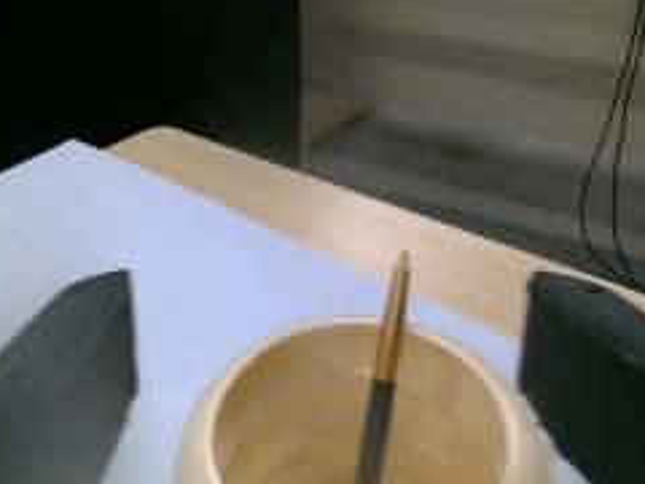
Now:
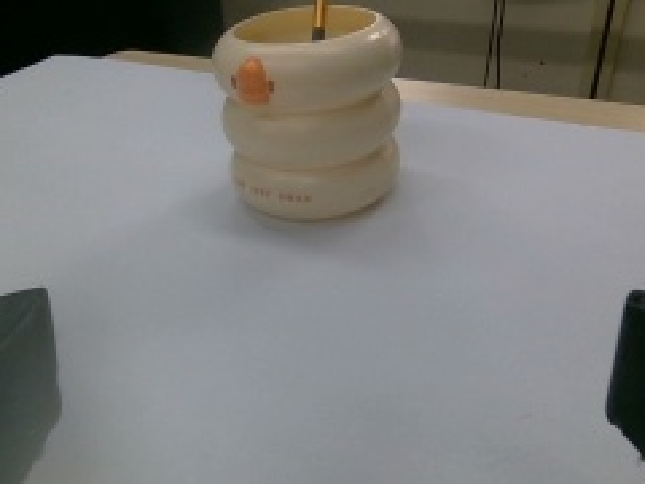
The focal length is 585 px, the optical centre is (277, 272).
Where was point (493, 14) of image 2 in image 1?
[626, 55]
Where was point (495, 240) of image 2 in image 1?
out of view
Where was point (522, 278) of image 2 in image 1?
out of view
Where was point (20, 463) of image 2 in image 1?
on the gripper
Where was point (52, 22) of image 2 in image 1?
[104, 53]
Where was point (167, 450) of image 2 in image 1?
out of view
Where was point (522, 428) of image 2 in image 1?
out of view
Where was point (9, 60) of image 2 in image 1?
[51, 97]
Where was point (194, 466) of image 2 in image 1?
out of view
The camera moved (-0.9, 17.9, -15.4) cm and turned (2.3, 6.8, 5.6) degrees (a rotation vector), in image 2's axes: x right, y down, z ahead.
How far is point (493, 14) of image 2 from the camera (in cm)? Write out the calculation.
Match in image 1: (626, 55)
Lens distortion: small
Corrected for the turn = (626, 55) rotated by (-2.3, -6.8, -5.6) degrees = (514, 66)
Parallax in y = 66 − 14 = 52 px
Pixels from centre = 66 − 272 = -206 px
Depth = (focal length × move down − pixels from centre × move ahead) ÷ parallax = (585 × 17.9 − (-206) × (-15.4)) ÷ 52 = (10471.5 − 3172.4) ÷ 52 = 7299.1 ÷ 52 = 140.4 cm
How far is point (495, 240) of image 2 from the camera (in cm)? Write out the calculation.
Match in image 1: out of view, so can't triangulate
Depth by eye ≈ 30.7 cm
